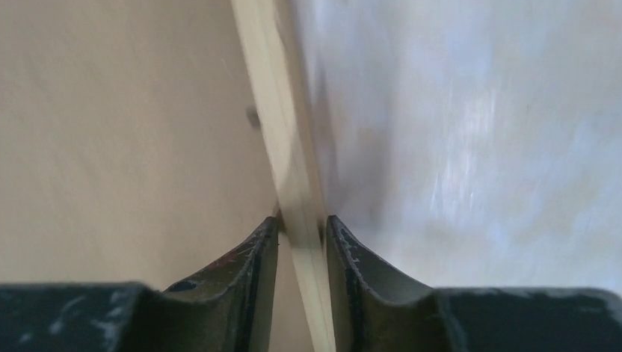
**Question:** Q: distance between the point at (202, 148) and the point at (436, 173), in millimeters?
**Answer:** 106 millimeters

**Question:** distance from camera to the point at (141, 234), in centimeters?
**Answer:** 18.4 centimeters

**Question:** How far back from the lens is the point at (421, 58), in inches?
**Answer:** 4.6 inches

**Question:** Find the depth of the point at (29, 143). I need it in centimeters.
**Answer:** 17.3 centimeters

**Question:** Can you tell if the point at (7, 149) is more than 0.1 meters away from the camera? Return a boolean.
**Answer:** True

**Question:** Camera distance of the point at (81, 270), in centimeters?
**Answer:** 20.9 centimeters

